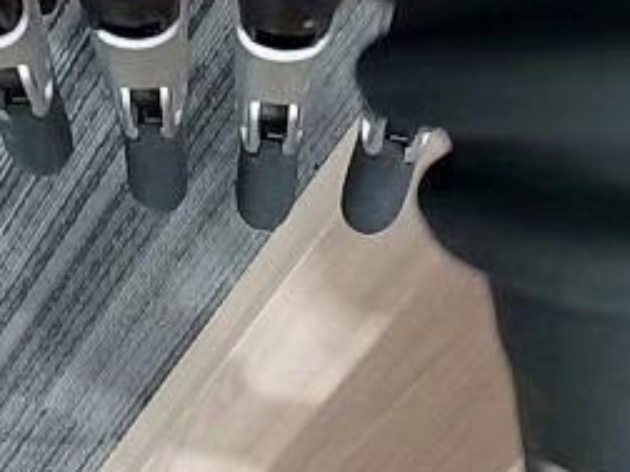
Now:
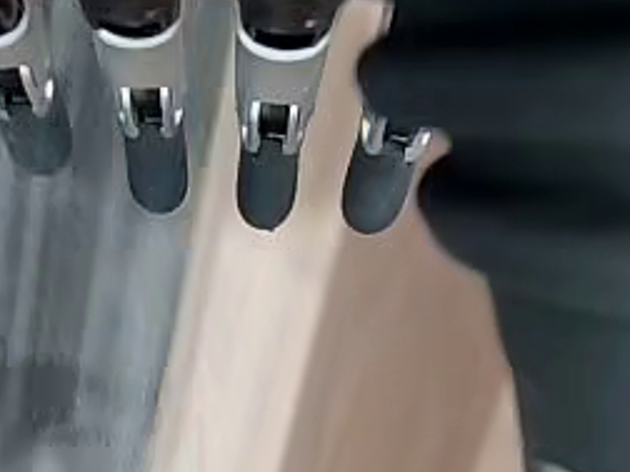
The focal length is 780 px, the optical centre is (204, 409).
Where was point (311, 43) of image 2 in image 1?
on the gripper
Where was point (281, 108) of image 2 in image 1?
on the gripper
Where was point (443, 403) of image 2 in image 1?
out of view
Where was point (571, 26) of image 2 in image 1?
on the gripper
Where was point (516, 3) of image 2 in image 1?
on the gripper
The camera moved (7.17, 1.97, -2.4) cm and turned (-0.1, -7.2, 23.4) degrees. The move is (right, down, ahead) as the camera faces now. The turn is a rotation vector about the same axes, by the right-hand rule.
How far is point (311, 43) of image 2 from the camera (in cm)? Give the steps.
Match in image 1: it moves with the camera, so can't triangulate
Estimated depth ≈ 14.3 cm
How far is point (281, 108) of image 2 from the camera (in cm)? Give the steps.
Match in image 1: it moves with the camera, so can't triangulate
Estimated depth ≈ 15.9 cm
